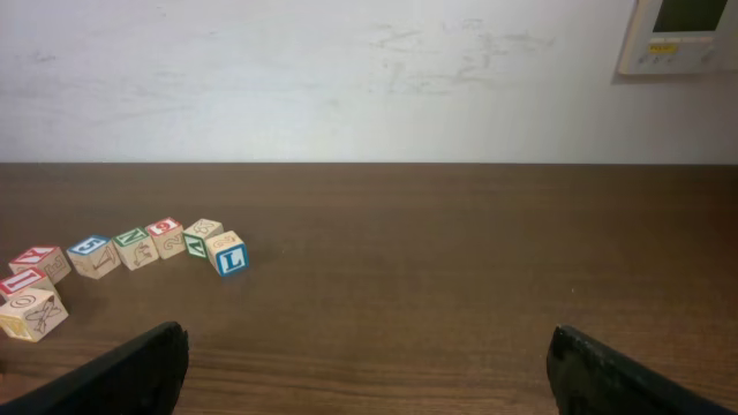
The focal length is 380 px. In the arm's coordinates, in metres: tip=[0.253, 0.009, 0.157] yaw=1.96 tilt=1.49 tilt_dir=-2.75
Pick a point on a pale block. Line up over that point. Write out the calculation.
Pale block: at (35, 311)
Where the gripper would land: below the picture
Offset right in the picture ≈ -0.280 m
Offset up in the picture ≈ 0.159 m
Picture right, in the arm's axes = (cos(yaw), sin(yaw)) = (cos(1.96), sin(1.96)) = (-0.379, 0.925)
Picture up, in the arm's axes = (-sin(yaw), cos(yaw)) = (-0.925, -0.379)
Move = offset right * picture right + offset up * picture up = -0.280 * (-0.379, 0.925) + 0.159 * (-0.925, -0.379) = (-0.041, -0.319) m
Goal = tip + move = (0.253, 0.009) + (-0.041, -0.319) = (0.212, -0.310) m
Distance to move = sqrt((-0.041)^2 + (-0.319)^2) = 0.322 m
Already lined up (within 0.02 m)? 0.322 >= 0.02, so no
